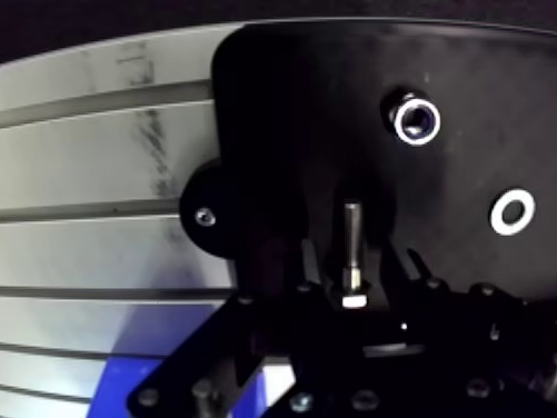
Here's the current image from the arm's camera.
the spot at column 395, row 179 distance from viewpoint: 17.1 centimetres
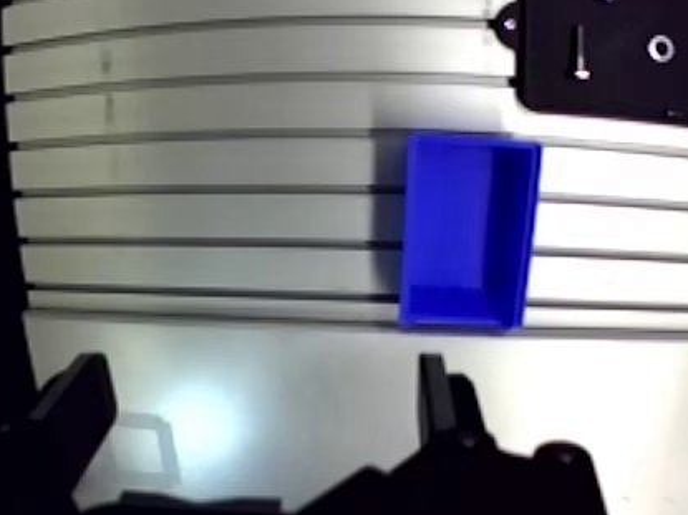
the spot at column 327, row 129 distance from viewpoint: 55.1 centimetres
